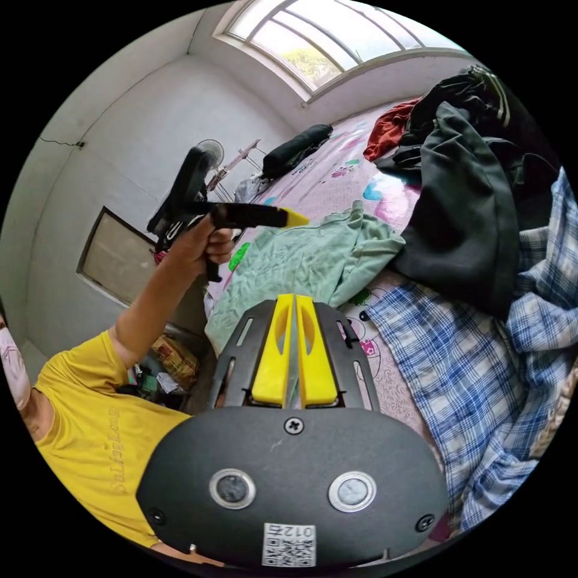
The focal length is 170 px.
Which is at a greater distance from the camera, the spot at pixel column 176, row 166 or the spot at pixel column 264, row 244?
spot at pixel column 176, row 166
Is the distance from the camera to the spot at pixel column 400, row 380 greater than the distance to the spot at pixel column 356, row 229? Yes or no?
No.
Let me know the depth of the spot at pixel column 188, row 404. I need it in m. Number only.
2.680
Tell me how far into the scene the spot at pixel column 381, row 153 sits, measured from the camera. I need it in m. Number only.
0.518
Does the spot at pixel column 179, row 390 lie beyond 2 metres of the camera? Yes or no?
Yes.
